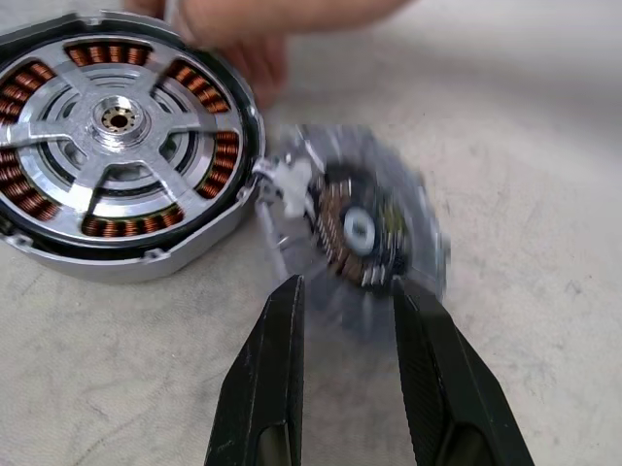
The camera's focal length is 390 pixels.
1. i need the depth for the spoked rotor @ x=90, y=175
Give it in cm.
about 11.6cm
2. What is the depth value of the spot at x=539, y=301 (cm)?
about 17.4cm
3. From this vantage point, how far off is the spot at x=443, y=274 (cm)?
about 12.9cm
